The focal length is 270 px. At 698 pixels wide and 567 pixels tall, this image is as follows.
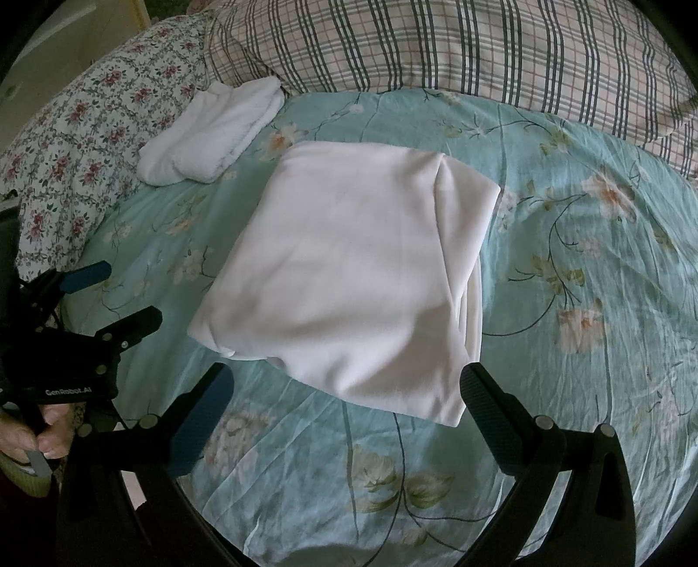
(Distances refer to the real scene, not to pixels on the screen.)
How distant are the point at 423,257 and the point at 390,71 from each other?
0.456 m

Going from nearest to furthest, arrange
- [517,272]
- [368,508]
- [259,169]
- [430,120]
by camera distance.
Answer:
[368,508], [517,272], [430,120], [259,169]

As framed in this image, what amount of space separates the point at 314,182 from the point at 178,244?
260mm

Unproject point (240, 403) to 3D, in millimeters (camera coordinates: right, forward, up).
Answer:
(-94, 211, -104)

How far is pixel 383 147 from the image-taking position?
292 millimetres

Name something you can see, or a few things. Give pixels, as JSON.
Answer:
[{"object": "bed", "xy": [567, 392]}]

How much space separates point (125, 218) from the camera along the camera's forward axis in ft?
1.494

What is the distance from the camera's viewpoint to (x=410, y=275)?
0.711 ft

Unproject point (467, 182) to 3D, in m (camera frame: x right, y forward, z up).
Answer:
(0.130, 0.251, 0.112)

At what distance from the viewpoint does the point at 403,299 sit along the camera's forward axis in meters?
0.209

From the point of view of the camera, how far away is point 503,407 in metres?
0.073

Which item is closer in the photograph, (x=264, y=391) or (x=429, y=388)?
(x=429, y=388)

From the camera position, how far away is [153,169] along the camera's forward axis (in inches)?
19.03

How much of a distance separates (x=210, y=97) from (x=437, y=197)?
0.722m

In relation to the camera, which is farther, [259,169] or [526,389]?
[259,169]

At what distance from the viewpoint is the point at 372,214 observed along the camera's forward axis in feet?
0.817

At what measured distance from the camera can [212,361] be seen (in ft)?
0.793

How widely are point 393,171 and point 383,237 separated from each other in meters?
0.099
